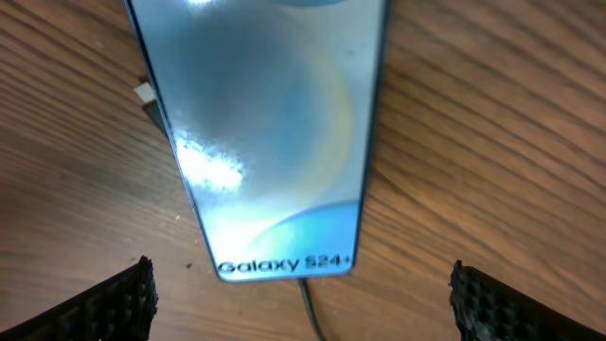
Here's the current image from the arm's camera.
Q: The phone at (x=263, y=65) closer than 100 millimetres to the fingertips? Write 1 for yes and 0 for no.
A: 1
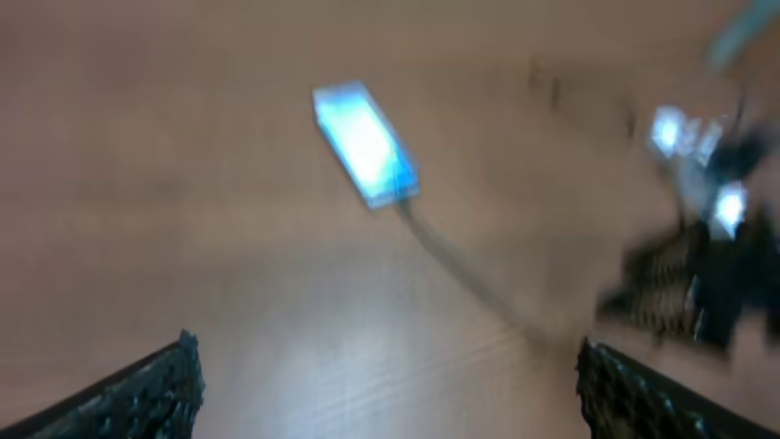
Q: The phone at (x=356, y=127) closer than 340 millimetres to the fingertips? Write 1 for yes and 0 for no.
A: 0
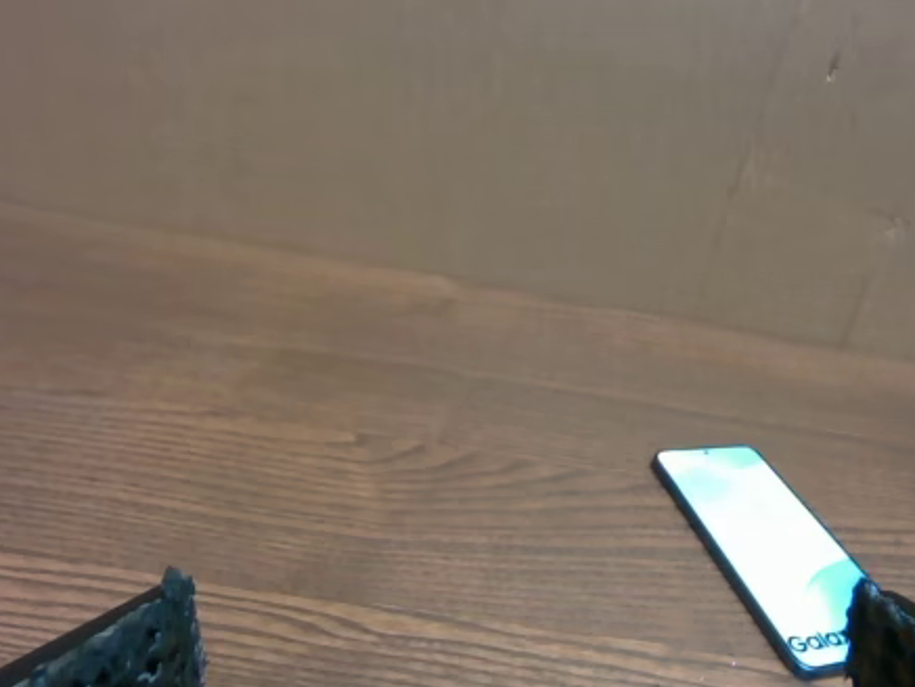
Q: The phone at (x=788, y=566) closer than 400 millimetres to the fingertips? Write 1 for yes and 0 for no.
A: 1
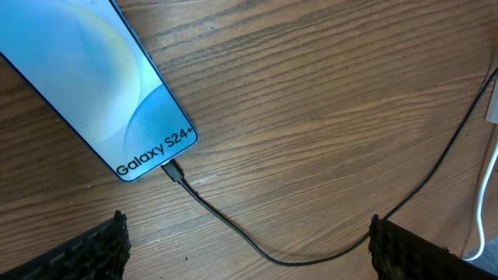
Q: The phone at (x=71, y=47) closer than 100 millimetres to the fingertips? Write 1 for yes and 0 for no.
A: 0
